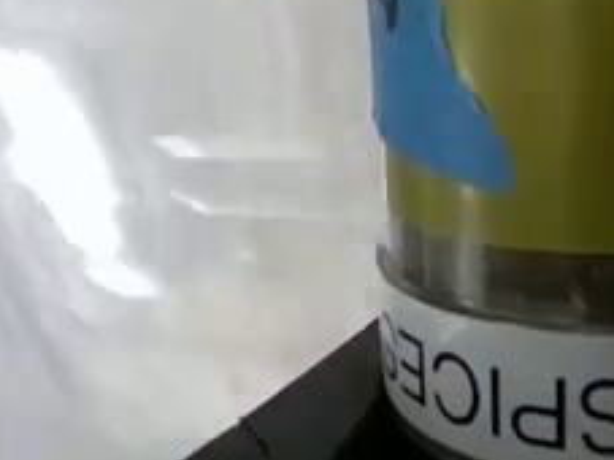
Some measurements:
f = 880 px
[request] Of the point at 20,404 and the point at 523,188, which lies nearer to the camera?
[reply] The point at 523,188
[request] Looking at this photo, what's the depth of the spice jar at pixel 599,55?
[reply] 56 millimetres
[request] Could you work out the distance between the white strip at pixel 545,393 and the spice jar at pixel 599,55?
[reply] 26 millimetres
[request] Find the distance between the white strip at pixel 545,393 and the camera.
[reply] 64 millimetres
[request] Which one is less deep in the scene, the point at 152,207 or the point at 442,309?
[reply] The point at 442,309
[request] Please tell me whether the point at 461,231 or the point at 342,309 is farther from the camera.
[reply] The point at 342,309
